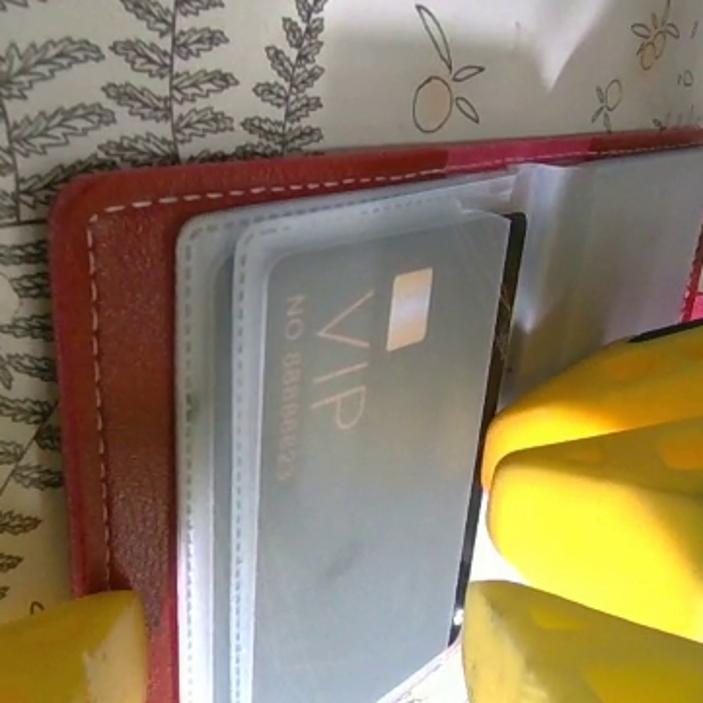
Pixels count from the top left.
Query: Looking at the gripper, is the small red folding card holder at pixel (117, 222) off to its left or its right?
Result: left
